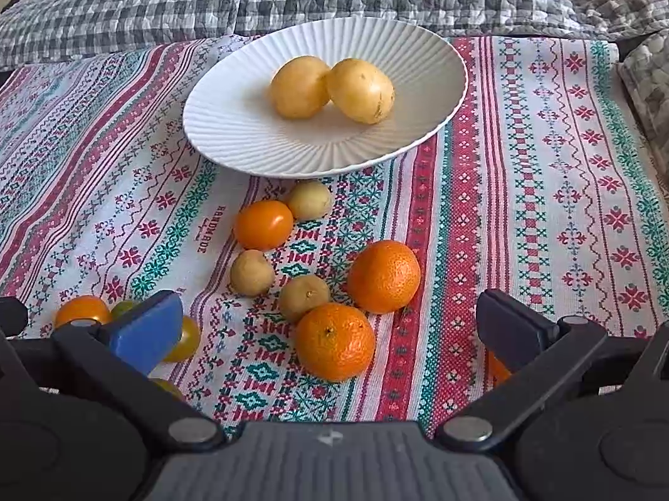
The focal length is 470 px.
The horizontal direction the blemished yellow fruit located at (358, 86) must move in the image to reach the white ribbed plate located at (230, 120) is left.
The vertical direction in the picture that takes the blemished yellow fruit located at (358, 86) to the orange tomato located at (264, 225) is down.
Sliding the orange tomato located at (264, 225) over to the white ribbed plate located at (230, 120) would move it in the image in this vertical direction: up.
